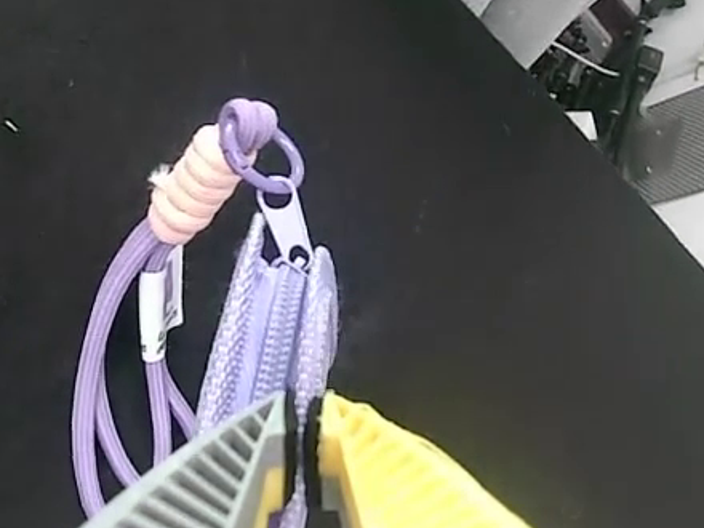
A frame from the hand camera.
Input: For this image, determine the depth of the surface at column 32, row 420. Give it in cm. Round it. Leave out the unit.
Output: 21
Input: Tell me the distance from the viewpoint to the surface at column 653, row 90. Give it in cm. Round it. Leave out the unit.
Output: 122
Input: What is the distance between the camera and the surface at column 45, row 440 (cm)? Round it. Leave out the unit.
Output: 21
